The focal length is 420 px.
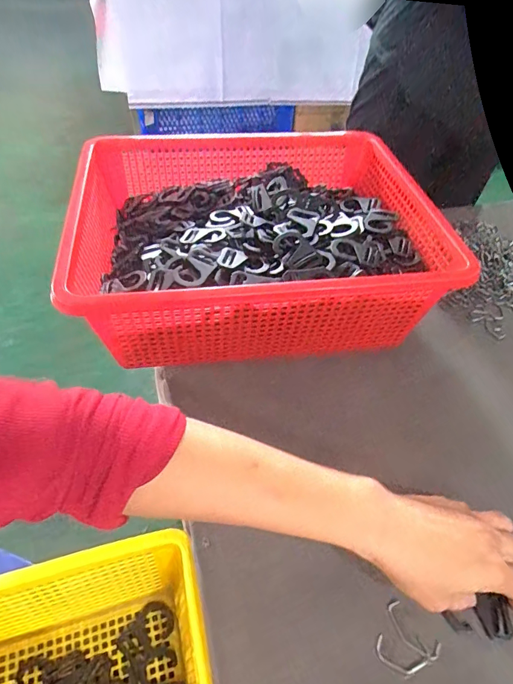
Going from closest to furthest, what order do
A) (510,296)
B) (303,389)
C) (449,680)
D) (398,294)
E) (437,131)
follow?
(449,680) → (398,294) → (303,389) → (510,296) → (437,131)

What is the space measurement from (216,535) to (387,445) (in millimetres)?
192

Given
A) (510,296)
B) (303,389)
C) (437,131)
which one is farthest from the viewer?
(437,131)

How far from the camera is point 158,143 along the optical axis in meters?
0.55

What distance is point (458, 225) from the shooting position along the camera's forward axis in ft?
2.24

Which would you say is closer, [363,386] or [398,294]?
[398,294]

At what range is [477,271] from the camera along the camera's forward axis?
15.25 inches

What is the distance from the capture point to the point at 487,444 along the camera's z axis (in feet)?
1.36

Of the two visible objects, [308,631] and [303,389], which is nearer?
[308,631]

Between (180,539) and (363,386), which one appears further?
(363,386)

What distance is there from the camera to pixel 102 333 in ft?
1.23

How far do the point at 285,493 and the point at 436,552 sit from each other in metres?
0.10

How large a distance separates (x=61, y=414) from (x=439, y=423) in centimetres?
36.1

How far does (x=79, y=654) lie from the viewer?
1.219 feet

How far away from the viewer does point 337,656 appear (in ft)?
0.96

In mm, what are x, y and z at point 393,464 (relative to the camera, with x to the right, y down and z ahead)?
(134, 120, 407)

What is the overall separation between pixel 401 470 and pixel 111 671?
0.32 metres

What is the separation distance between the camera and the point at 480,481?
39.0cm

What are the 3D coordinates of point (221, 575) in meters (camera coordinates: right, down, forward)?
(-0.027, 0.182, 0.323)

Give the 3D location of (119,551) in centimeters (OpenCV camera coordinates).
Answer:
(-11.2, 17.1, 33.9)

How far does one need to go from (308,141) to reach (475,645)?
0.59 metres

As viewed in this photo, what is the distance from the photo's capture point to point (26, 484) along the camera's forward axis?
0.754 ft
